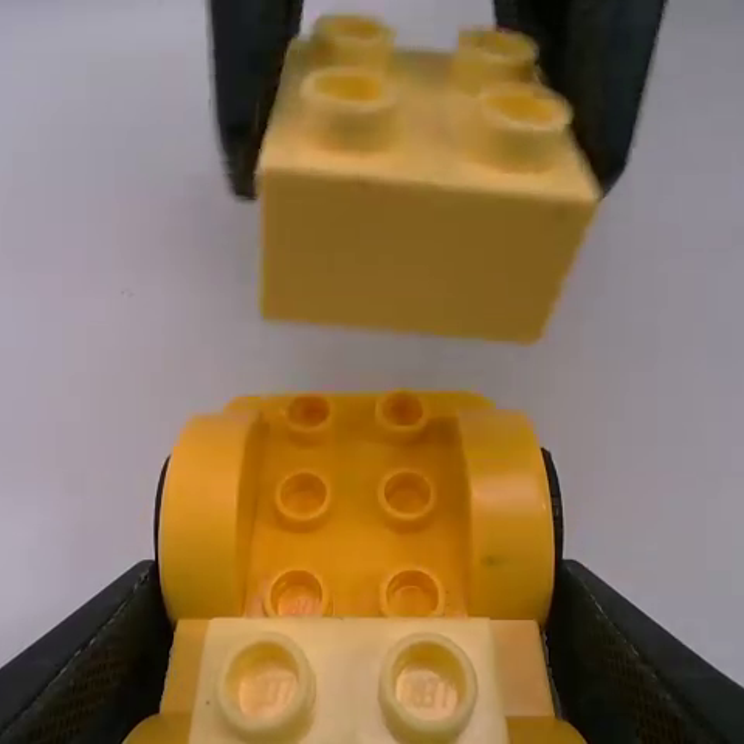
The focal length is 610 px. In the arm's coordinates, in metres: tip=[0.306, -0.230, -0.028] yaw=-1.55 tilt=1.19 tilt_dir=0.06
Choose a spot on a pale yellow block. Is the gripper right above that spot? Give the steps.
Pale yellow block: at (343, 679)
Where the gripper would land: (351, 597)
Offset right in the image ≈ 0.003 m
Offset up in the image ≈ -0.020 m
Image right, in the arm's axes = (cos(yaw), sin(yaw)) = (cos(-1.55), sin(-1.55)) = (0.021, -1.000)
Image up, in the arm's axes = (-sin(yaw), cos(yaw)) = (1.000, 0.021)
Move = offset right × image right + offset up × image up = 0.003 × (0.021, -1.000) + (-0.020) × (1.000, 0.021) = (-0.020, -0.003) m
Target = tip + move = (0.306, -0.230) + (-0.020, -0.003) = (0.286, -0.233) m
Distance to move = √((-0.020)² + (-0.003)²) = 0.02022 m
Lined up (within 0.02 m)? 0.02022 ≥ 0.02, so no
